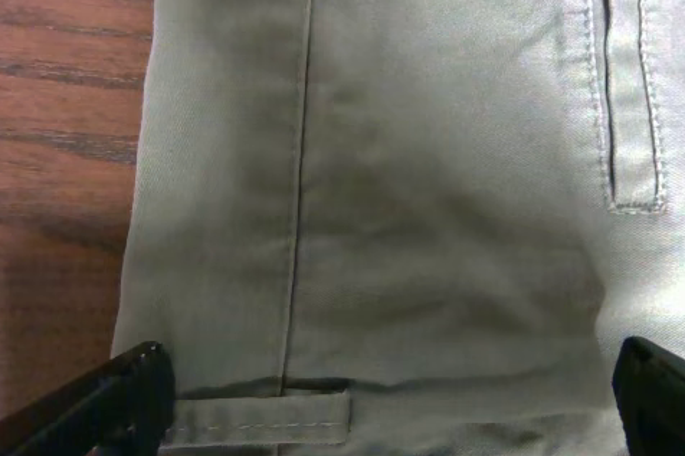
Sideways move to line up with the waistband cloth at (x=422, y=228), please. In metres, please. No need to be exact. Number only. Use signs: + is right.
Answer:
0.01
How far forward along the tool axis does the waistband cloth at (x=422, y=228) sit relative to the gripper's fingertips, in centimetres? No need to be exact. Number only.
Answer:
3
